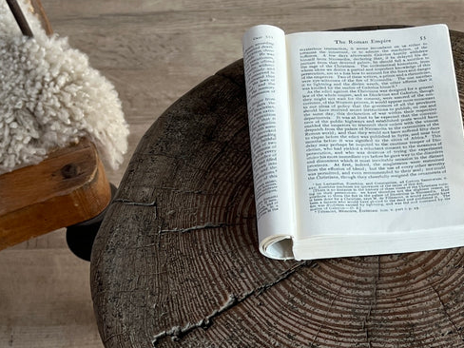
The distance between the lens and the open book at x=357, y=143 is 96.9 cm.
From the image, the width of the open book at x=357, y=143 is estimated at 15.1 cm.
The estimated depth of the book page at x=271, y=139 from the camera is 95.5 cm.
